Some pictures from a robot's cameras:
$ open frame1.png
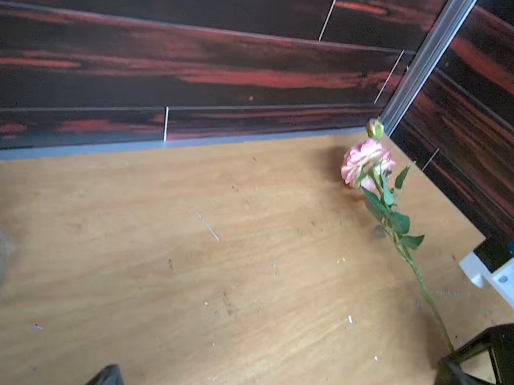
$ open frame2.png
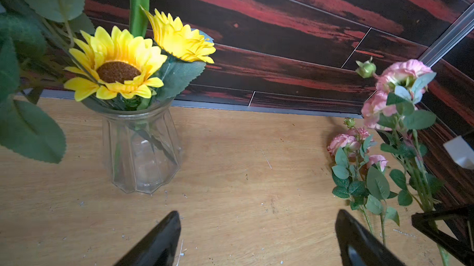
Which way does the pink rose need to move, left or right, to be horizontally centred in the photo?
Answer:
left
